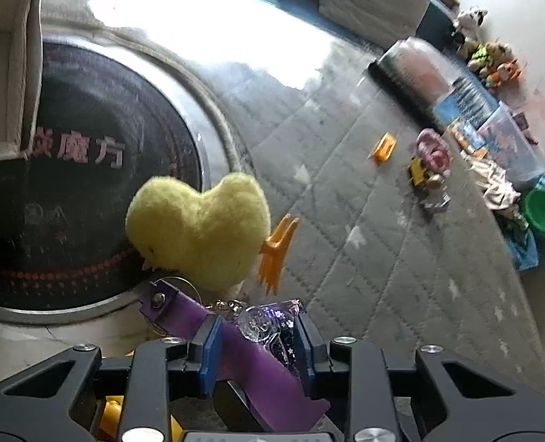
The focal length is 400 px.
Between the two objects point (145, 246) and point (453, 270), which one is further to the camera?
point (453, 270)

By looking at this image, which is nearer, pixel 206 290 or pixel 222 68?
pixel 206 290

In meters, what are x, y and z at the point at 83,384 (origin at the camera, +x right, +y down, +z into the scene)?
(-0.041, 0.036, 0.074)

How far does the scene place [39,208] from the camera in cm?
19.7

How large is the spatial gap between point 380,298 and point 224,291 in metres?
0.14

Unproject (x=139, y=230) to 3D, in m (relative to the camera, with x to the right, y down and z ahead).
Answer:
(-0.070, 0.005, 0.202)

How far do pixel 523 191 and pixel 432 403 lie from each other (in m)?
1.93

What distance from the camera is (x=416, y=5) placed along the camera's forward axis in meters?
1.72

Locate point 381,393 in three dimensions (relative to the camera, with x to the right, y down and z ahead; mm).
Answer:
(23, 36, 76)

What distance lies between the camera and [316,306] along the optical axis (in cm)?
26.7

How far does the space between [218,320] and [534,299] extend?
2.02 m

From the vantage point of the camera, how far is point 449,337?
335mm

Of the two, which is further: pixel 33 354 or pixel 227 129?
pixel 227 129

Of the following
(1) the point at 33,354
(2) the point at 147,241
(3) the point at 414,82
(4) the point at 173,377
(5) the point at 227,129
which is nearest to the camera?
(4) the point at 173,377

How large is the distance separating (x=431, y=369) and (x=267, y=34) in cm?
46.1

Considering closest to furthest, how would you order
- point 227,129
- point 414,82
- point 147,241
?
point 147,241 → point 227,129 → point 414,82

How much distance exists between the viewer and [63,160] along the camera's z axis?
8.74 inches

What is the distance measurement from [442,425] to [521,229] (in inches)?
66.79

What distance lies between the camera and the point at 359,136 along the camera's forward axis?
1.417ft

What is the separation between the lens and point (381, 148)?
0.43 metres

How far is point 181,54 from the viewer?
1.113ft

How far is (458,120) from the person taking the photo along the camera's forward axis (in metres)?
1.68

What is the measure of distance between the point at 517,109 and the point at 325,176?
206.2 centimetres
